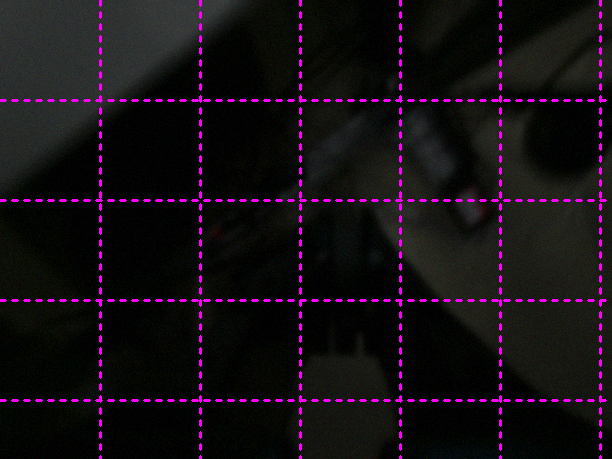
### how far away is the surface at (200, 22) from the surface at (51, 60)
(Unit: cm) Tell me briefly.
approx 6.6cm

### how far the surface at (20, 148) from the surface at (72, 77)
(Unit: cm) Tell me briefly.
Roughly 3.9cm in a straight line.

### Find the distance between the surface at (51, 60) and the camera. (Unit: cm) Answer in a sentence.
It's about 15.5cm away.

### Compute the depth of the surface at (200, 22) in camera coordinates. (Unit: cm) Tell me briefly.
Maybe 14.3cm.

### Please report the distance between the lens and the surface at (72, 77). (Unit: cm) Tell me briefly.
Approximately 15.5cm.

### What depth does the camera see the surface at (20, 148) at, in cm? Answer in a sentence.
It's 16.3cm away.

